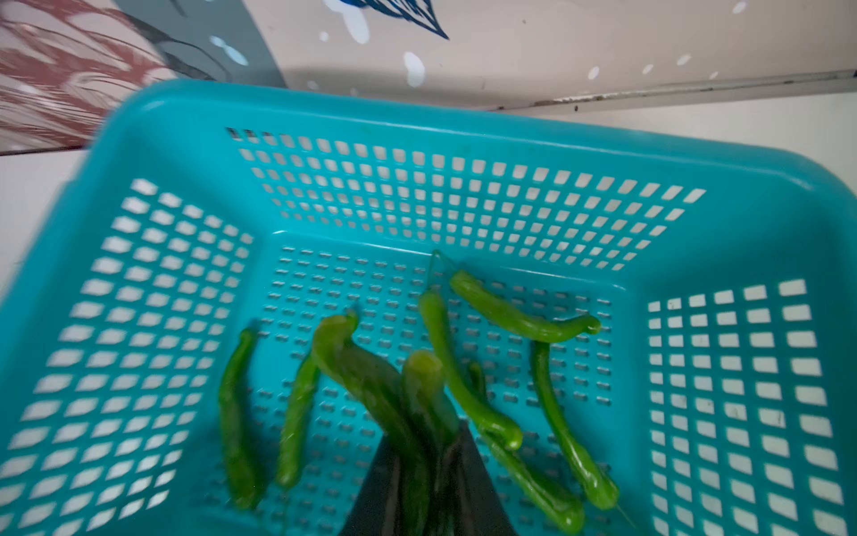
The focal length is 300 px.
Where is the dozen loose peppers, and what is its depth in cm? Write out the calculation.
Location: (523, 319)
Endpoints: (454, 290), (579, 334)
Apparent span = √((579 - 454)² + (334 - 290)²) = 133 px
True span ≈ 8.6 cm
Depth = focal length · true span / apparent span = 300 · 8.6 / 133 = 19.4 cm
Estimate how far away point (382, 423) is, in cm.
8.3
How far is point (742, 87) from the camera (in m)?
0.28
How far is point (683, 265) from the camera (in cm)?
18.1
